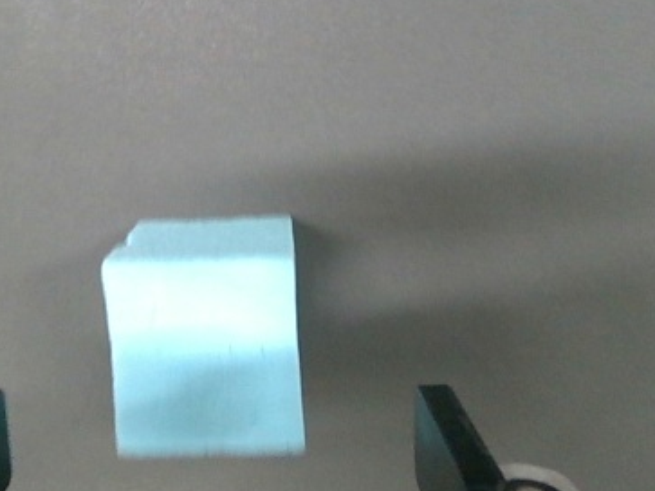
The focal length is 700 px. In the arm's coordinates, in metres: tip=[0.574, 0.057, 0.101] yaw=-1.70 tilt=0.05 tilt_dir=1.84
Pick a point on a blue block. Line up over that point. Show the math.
Blue block: pixel (199, 291)
Going straight down, the gripper lands at: (229, 365)
Error right in the image ≈ -0.009 m
Error up in the image ≈ 0.023 m
Image right, in the arm's axes = (cos(yaw), sin(yaw)) = (cos(-1.70), sin(-1.70)) = (-0.129, -0.992)
Image up, in the arm's axes = (-sin(yaw), cos(yaw)) = (0.992, -0.129)
Move = error right · image right + error up · image up = -0.009 · (-0.129, -0.992) + 0.023 · (0.992, -0.129) = (0.024, 0.006) m
New position = tip + move = (0.574, 0.057) + (0.024, 0.006) = (0.598, 0.063) m
Distance to move = √(0.024² + 0.006²) = 0.025 m
Lined up before moving (within 0.02 m)? 0.025 ≥ 0.02, so no
